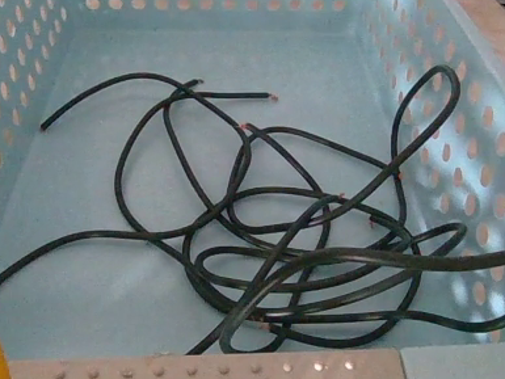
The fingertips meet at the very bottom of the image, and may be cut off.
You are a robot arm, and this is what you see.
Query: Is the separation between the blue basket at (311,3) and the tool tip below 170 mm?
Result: no
